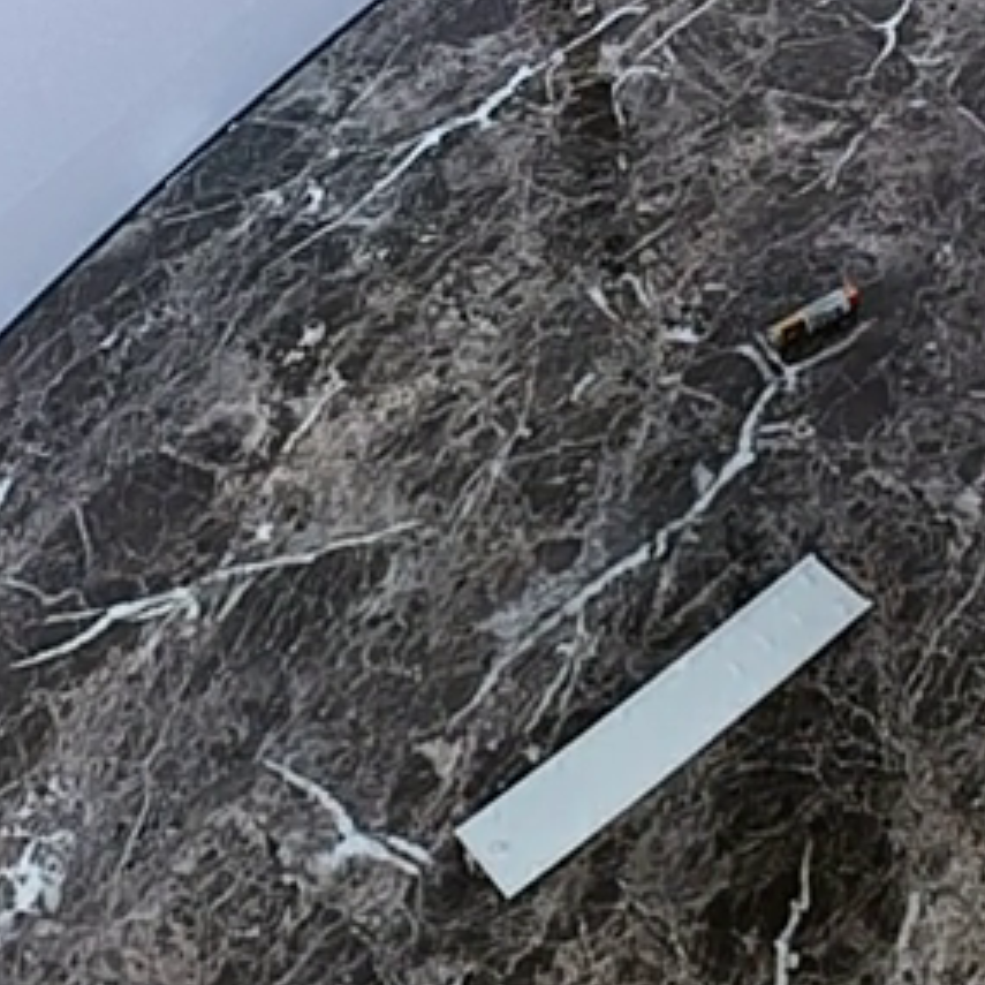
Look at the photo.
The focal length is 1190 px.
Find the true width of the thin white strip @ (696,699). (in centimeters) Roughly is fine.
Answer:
About 3 cm
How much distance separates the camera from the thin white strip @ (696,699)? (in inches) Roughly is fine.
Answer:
About 14 in
